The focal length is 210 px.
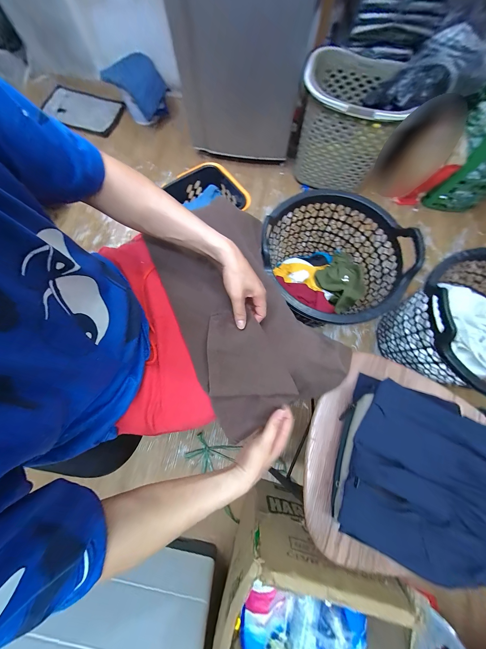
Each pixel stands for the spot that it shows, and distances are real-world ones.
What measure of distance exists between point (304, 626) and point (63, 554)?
76.9 cm

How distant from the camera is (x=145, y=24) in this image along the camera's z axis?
3.267ft

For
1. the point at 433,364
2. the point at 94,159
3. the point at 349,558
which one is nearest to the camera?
the point at 94,159

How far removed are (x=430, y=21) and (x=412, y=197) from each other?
573mm

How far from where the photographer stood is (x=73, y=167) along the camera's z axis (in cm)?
26.0

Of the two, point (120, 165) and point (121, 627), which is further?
point (121, 627)

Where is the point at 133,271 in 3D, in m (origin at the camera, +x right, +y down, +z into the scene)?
(-0.219, -0.105, 0.411)

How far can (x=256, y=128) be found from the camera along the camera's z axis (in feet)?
2.971

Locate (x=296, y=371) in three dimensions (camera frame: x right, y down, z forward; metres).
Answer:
(0.098, 0.085, 0.376)

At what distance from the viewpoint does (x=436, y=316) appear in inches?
22.15

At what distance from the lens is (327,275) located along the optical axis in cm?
82.8

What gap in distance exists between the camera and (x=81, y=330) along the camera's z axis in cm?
26.2

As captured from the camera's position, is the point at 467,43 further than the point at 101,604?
Yes

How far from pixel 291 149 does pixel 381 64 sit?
435 mm

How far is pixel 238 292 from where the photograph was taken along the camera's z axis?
0.352 m

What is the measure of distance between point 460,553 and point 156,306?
610 millimetres

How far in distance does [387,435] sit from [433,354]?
1.425ft

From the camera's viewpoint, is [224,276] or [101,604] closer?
[224,276]

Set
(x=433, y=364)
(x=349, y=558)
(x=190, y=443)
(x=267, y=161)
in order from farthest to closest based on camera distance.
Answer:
(x=267, y=161), (x=190, y=443), (x=433, y=364), (x=349, y=558)

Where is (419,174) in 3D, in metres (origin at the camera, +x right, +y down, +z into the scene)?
(0.826, -0.704, 0.966)

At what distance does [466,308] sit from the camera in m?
0.716

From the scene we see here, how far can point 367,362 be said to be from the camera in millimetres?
450

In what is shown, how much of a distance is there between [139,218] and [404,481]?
600 mm
